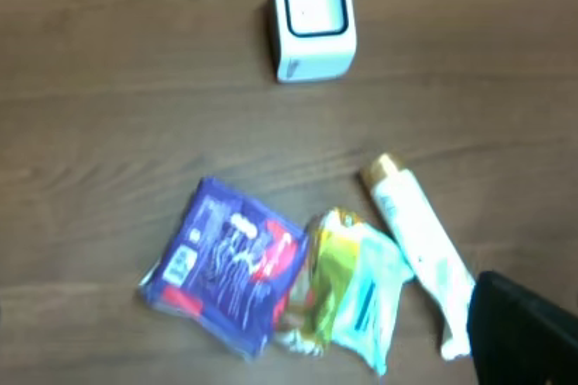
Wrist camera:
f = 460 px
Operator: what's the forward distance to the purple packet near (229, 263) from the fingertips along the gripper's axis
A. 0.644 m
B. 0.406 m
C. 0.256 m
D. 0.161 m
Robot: C
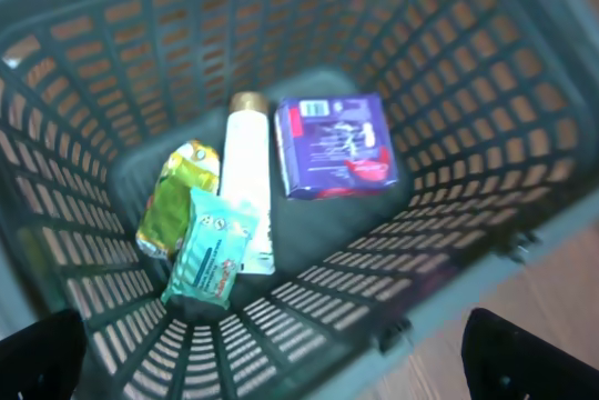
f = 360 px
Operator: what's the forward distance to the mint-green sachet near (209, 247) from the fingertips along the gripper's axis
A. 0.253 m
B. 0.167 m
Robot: A
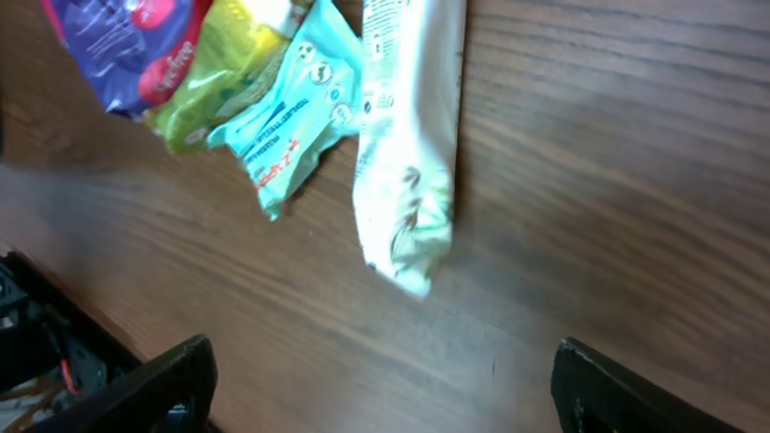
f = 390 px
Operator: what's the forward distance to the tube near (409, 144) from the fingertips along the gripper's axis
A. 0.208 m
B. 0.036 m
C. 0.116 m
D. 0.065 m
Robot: C
